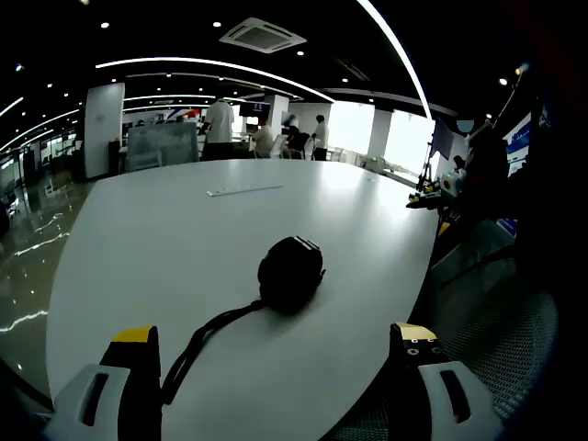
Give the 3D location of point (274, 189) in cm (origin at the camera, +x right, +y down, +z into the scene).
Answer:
(-3.5, -15.8, 70.1)

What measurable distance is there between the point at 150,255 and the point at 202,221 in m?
0.158

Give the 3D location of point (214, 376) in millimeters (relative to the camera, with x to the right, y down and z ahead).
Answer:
(-71, 147, 151)

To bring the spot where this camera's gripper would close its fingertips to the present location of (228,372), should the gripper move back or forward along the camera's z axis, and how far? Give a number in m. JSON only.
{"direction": "forward", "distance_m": 0.043}

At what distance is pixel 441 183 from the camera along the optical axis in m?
0.381

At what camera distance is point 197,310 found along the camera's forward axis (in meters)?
0.222

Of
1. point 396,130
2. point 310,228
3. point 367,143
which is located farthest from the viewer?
point 367,143

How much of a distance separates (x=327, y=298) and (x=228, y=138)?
3.042 m

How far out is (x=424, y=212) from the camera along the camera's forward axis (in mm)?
853

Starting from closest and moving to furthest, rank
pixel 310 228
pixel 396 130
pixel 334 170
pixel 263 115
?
pixel 310 228, pixel 334 170, pixel 263 115, pixel 396 130

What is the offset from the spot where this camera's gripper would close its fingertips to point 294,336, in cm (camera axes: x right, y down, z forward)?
(0.9, 6.7, 9.7)

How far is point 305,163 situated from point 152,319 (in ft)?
4.712

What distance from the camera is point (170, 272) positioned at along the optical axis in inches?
10.54

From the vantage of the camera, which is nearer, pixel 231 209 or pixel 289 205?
pixel 231 209

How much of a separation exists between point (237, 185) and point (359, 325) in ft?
2.025

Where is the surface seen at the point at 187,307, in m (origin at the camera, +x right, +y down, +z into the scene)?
(-0.126, 0.098, 0.221)

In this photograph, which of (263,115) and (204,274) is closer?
(204,274)

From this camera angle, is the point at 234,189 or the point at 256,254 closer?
the point at 256,254

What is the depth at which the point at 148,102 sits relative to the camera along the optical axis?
4265 mm

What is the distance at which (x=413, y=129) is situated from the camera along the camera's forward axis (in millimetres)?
3951

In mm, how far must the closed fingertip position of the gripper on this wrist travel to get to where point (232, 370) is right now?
112

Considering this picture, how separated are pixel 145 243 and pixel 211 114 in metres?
2.953

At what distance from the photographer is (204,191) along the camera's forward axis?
0.596 metres

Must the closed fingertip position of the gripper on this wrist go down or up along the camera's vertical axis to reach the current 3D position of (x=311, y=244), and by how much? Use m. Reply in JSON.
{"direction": "up", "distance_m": 0.044}

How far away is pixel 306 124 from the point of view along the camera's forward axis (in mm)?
6059

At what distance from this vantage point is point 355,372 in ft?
0.565

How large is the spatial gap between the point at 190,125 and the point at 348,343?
1322 mm
